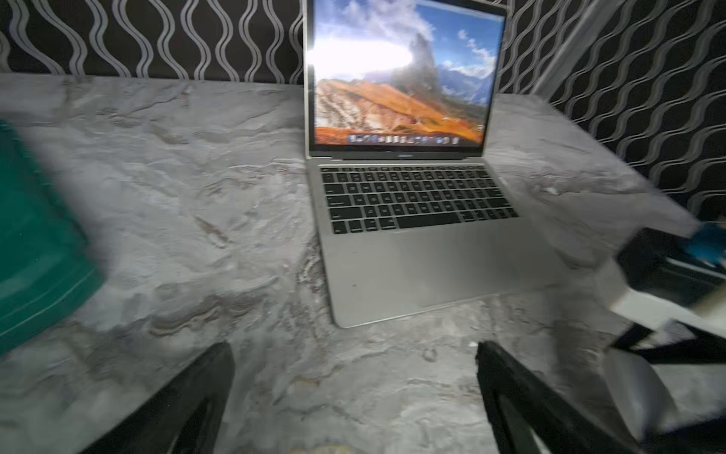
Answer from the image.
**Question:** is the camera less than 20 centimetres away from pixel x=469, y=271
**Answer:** nope

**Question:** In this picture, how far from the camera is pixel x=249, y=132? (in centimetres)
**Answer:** 37 centimetres

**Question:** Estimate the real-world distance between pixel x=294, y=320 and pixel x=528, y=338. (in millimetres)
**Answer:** 241 millimetres

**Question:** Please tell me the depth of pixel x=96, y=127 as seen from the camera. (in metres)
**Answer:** 0.32 metres

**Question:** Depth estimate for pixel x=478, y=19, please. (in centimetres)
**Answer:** 36 centimetres

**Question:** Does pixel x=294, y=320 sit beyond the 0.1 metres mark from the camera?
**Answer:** yep

